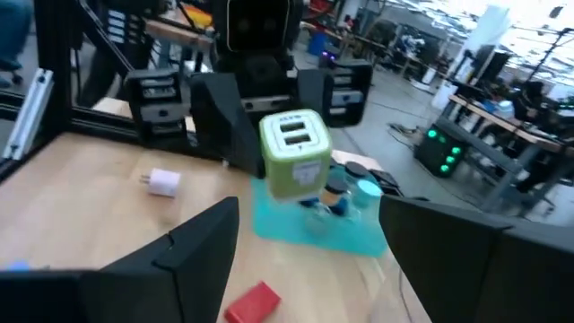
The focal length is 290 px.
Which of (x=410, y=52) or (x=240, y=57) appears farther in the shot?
(x=410, y=52)

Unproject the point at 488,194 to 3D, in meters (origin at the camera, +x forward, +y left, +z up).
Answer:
(3.289, -2.309, -0.395)

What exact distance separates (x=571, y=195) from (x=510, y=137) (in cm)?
236.1

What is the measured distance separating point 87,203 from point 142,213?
0.241 ft

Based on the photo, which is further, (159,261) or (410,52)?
(410,52)

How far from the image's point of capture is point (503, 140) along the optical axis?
118.16 inches

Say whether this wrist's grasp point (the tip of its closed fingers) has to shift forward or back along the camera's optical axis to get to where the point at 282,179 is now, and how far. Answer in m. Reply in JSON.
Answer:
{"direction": "forward", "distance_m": 0.037}

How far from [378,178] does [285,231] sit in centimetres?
37.6

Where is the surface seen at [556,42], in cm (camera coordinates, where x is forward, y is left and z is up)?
(330.6, -309.5, 133.4)

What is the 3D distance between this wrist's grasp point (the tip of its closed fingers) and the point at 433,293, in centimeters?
4.7

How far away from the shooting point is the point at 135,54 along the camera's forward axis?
5.542 ft

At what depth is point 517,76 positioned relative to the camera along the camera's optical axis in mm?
3479

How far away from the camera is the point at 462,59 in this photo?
382.9cm

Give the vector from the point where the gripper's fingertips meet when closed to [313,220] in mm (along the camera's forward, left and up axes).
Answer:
(342, -33, -75)

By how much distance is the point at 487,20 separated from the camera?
13.992ft

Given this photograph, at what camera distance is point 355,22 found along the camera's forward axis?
5.042 m

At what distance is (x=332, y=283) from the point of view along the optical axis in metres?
0.424

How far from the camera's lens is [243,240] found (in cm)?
44.2

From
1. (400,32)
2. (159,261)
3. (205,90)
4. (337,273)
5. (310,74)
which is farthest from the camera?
(400,32)

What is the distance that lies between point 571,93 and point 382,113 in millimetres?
2336

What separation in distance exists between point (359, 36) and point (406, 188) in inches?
134.09

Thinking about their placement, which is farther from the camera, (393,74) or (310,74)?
(393,74)

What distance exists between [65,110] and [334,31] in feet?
17.019

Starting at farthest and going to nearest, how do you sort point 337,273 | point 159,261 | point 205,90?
1. point 337,273
2. point 205,90
3. point 159,261

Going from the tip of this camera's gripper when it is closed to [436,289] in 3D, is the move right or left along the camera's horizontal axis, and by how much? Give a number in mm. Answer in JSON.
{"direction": "right", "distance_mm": 29}

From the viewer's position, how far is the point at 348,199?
0.505 m

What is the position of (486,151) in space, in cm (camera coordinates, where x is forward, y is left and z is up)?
(300.3, -208.9, 8.7)
